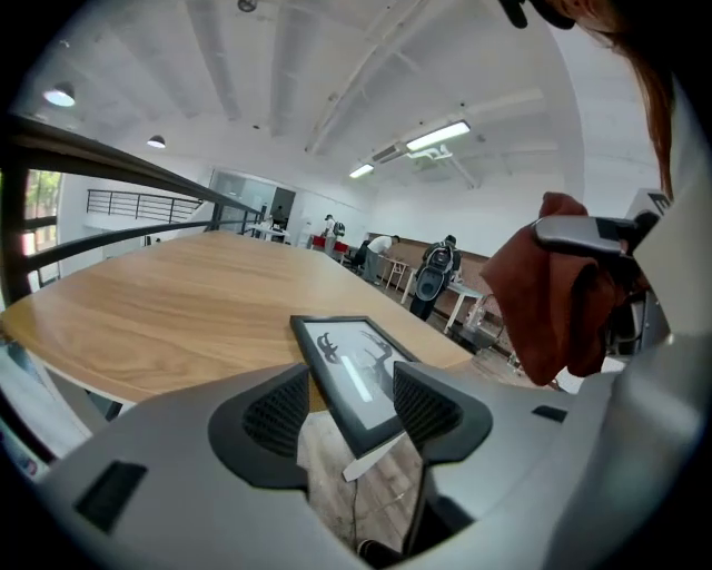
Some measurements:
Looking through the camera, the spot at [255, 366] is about 168 millimetres away.
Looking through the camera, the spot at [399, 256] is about 4811 millimetres away.
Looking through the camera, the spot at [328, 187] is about 5707 millimetres away.
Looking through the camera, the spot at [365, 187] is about 6044 millimetres away.
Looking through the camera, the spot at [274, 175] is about 5033 millimetres away.
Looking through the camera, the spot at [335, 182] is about 5690 millimetres away.
